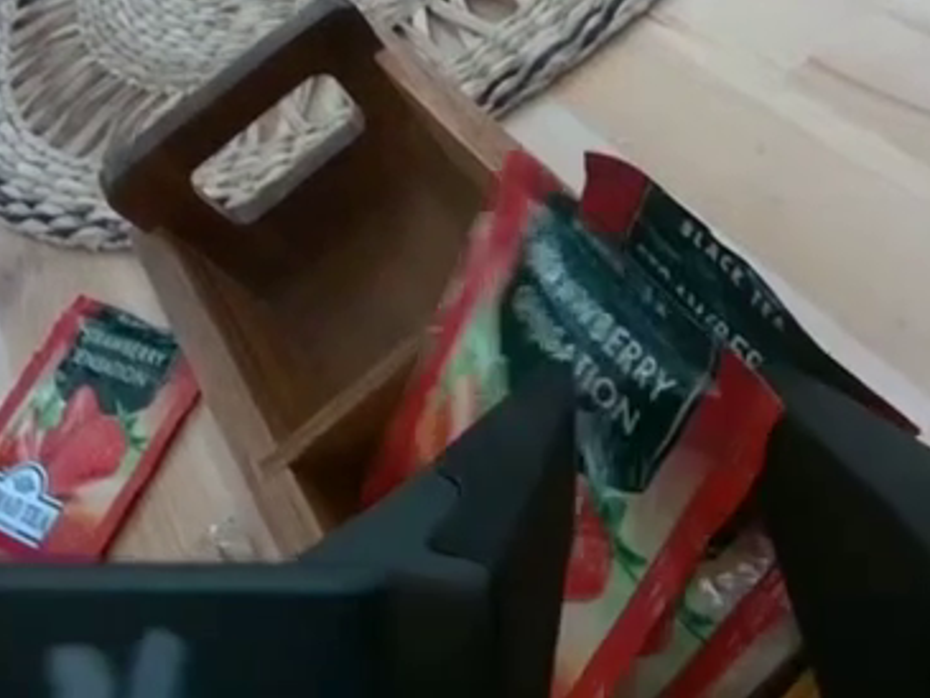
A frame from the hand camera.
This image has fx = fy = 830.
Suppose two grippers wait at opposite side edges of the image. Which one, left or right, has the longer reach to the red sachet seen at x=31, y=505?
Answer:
right
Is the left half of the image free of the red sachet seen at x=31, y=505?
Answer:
no
